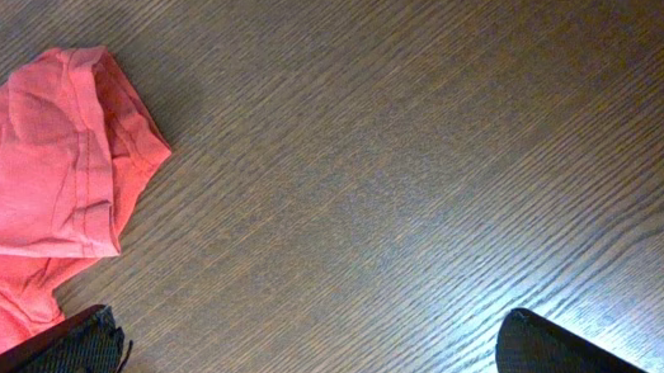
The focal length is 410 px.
### How far away does point <287, 258> sit from the point where this was shot, in centimeters? Roughly is fine.
23 cm

### Is point <205, 265> less than 30 cm from the camera? Write 1 for yes and 0 for no.
1

### Find the real distance, not the image one, between point <542, 23> and point <287, 258>. I need it in centimeters. Roughly is fine.
20 cm

### How far away from the viewer does point <325, 150> sit, in centimeters? Roughly is fine.
23 cm

### What is the distance between point <210, 230> and point <325, 150>, measured point to point, in centimeters? Roughly is fine.
8 cm

### Is point <210, 230> less than 54 cm out from the lens? Write 1 for yes and 0 for no.
1

